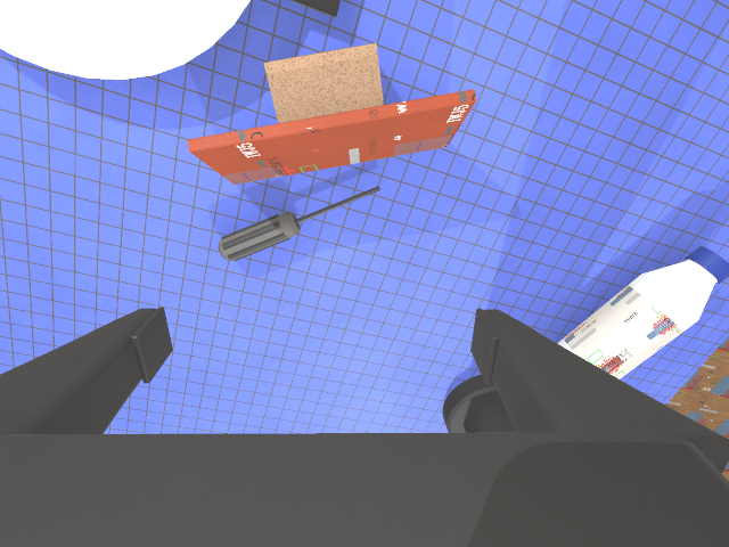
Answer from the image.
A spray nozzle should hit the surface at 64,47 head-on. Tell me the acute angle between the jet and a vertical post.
30°
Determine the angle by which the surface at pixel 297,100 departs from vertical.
90°
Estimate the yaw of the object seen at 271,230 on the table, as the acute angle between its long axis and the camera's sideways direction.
21°
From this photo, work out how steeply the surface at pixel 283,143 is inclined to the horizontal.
59°
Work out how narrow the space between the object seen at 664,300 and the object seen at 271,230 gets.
219 mm
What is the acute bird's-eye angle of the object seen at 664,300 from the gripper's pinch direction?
52°
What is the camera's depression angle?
60°
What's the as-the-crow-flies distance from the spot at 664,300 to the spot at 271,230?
306 mm
